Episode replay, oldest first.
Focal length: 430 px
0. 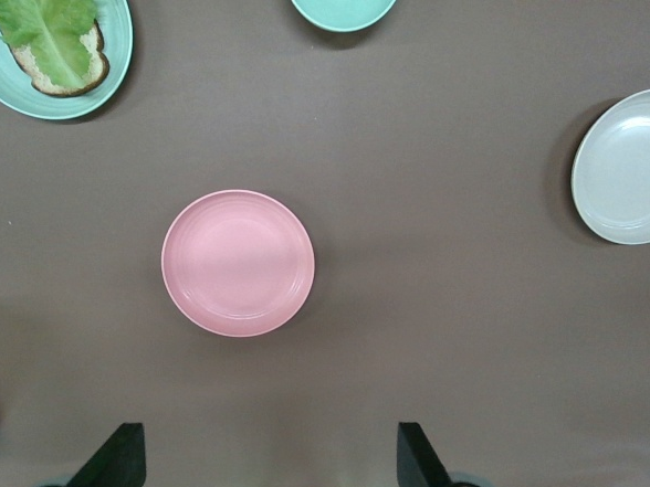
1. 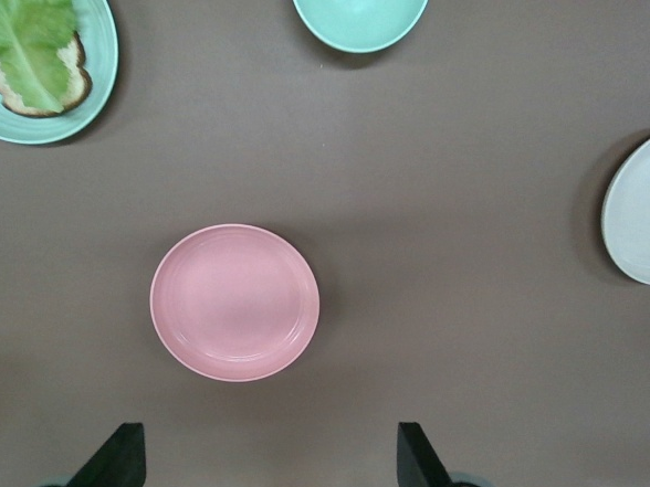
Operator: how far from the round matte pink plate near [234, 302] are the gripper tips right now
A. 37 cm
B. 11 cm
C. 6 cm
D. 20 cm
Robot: A. 37 cm
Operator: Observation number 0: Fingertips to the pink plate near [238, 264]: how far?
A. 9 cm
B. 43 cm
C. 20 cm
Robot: B. 43 cm
